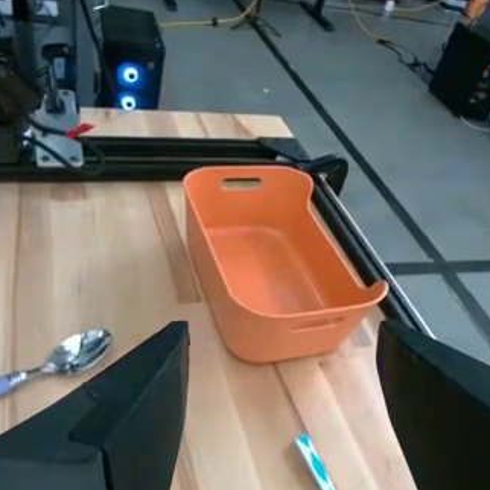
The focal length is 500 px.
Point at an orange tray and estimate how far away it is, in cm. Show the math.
Position in the image: (289, 302)
Endpoints: (202, 169), (331, 349)
Span in pixels = √((331 − 202)² + (349 − 169)²) = 221 px
Actual span ≈ 21.9 cm
Depth = focal length × actual span ÷ span in pixels = 500 × 21.9 ÷ 221 = 49.5 cm
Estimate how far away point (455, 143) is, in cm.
298.5
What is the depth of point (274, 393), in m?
0.415
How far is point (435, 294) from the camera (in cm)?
188.4
